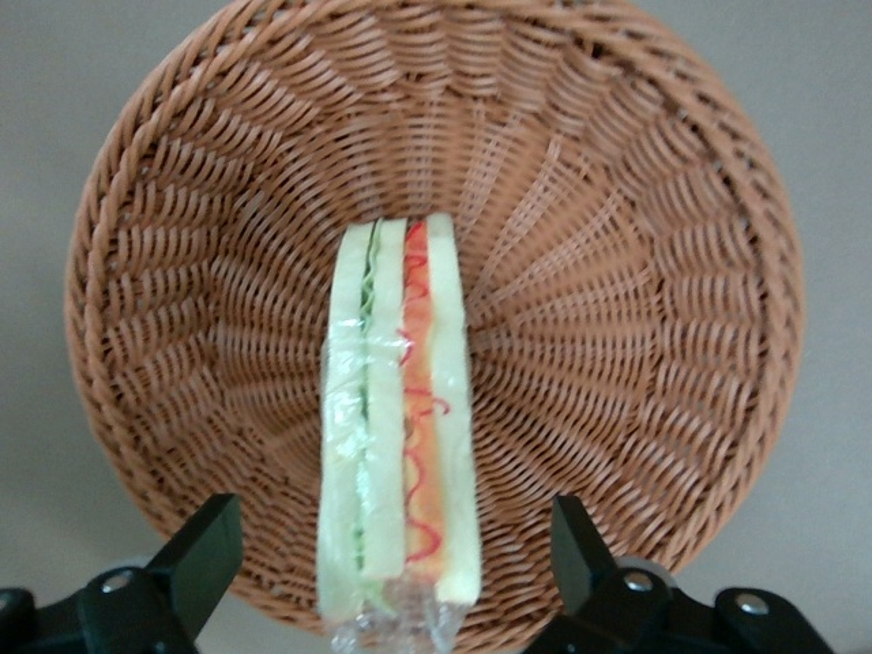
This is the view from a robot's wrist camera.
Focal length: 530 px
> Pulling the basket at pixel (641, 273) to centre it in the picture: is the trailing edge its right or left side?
right
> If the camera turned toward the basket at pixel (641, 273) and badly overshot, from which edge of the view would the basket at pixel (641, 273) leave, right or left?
left
